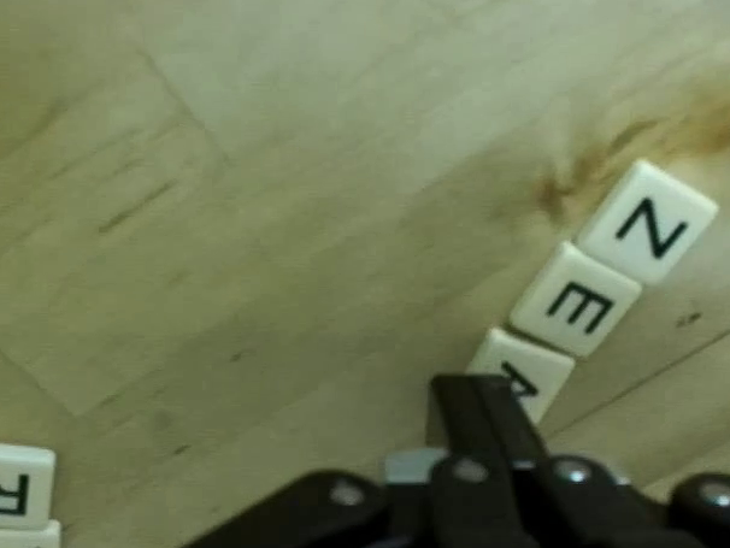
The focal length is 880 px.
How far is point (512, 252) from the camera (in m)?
0.16
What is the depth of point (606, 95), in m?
0.15
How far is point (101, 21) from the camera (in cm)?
13.4
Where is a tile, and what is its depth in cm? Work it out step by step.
Location: (574, 304)
Edges: (545, 343), (604, 265)
Span in pixels = sqrt((604 - 545)^2 + (343 - 265)^2) = 98 px
Real span ≈ 1.9 cm
Depth = focal length * real span / span in pixels = 880 * 1.9 / 98 = 17.1 cm
